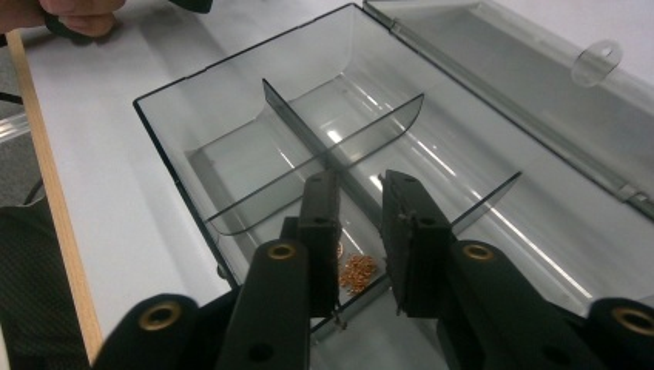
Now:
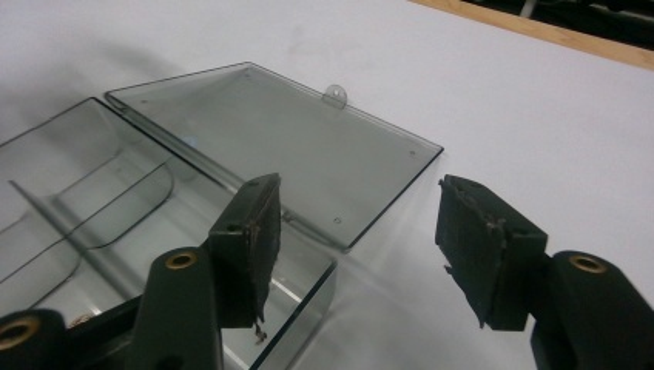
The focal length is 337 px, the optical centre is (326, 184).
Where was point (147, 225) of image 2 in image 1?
[380, 158]
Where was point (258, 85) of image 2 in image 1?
[493, 26]
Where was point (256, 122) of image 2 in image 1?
[495, 69]
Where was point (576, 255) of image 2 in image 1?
on the gripper
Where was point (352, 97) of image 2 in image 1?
[619, 61]
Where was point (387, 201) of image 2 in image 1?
out of view
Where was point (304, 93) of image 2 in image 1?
[553, 45]
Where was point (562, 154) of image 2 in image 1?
out of view
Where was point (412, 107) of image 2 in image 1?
out of view
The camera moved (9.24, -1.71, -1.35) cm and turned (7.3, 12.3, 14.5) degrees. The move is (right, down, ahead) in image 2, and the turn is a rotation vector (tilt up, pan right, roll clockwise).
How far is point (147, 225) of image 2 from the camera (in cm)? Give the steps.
Match in image 1: (380, 158)
Lens distortion: small
Corrected for the turn = (380, 158) rotated by (-7.3, -12.3, -14.5) degrees = (305, 197)
Parallax in x = 305 - 147 = 158 px
Pixels from centre = 305 - 326 = -21 px
Depth = (focal length * move right - pixels from centre * move ahead) / parallax = (337 * 9.24 - (-21) * (-1.35)) / 158 = (3113.88 - 28.35) / 158 = 3085.53 / 158 = 19.5 cm
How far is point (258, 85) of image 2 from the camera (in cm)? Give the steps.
Match in image 1: (493, 26)
Lens distortion: small
Corrected for the turn = (493, 26) rotated by (-7.3, -12.3, -14.5) degrees = (371, 60)
Parallax in x = 371 - 258 = 113 px
Pixels from centre = 371 - 326 = 45 px
Depth = (focal length * move right - pixels from centre * move ahead) / parallax = (337 * 9.24 - 45 * (-1.35)) / 113 = (3113.88 - (-60.75)) / 113 = 3174.63 / 113 = 28.1 cm
